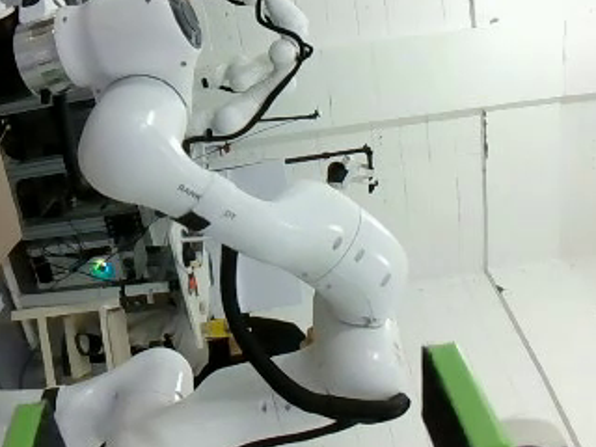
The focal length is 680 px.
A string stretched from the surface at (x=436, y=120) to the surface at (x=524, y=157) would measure 66.9 cm.
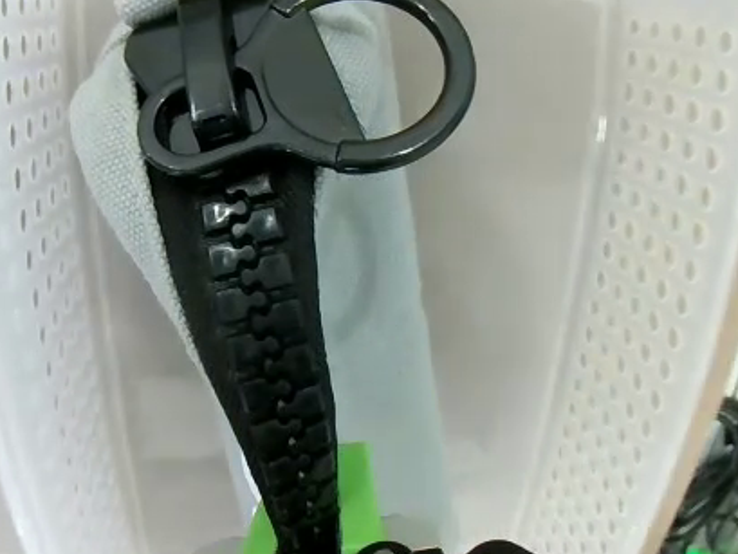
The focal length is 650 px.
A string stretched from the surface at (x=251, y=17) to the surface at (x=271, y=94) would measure 1.7 cm.
